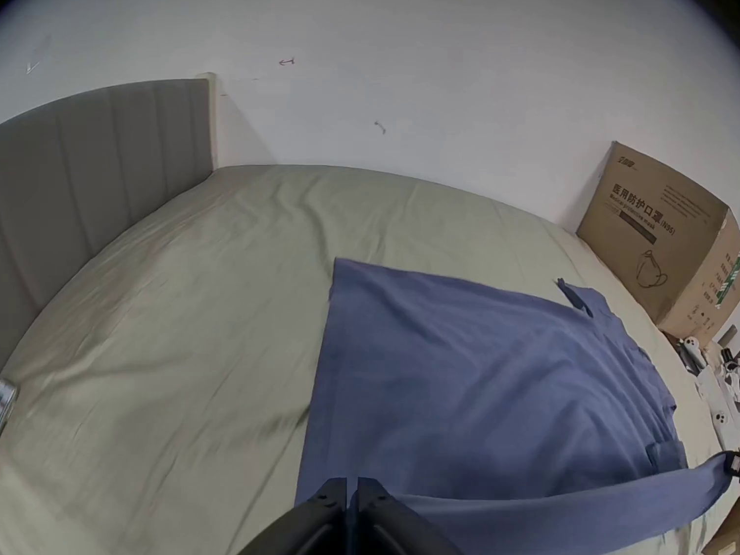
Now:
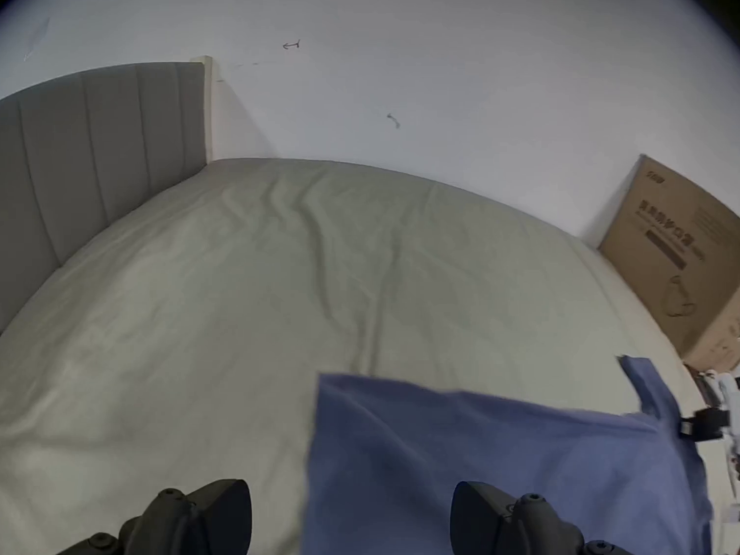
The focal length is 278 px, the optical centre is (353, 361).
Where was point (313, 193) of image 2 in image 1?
[312, 193]
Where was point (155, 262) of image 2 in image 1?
[189, 247]
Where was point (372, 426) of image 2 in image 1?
[365, 341]
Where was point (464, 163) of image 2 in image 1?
[445, 162]
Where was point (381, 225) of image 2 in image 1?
[370, 217]
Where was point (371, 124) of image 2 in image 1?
[360, 131]
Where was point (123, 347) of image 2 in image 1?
[173, 303]
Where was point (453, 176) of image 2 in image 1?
[435, 174]
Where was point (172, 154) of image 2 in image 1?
[185, 162]
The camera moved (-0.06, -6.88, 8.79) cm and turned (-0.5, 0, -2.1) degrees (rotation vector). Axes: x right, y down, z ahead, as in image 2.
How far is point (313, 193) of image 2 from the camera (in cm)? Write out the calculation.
Same point in image 1: (312, 193)
Lens distortion: too large to triangulate
Estimated depth ≈ 48.2 cm
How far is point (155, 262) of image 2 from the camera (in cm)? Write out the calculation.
Same point in image 1: (189, 247)
Lens distortion: too large to triangulate
Estimated depth ≈ 29.3 cm
